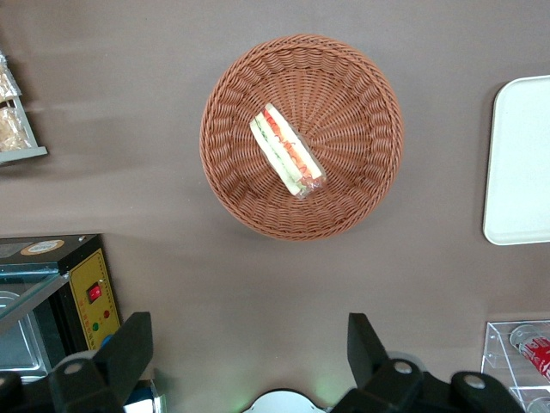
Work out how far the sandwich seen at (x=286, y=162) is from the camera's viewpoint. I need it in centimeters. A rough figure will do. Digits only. 43
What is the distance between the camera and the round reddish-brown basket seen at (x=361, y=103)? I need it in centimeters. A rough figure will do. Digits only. 50
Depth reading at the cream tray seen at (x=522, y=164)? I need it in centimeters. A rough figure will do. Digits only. 53
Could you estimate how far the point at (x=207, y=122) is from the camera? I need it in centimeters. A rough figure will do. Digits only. 47
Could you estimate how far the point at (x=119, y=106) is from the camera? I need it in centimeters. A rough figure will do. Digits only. 53
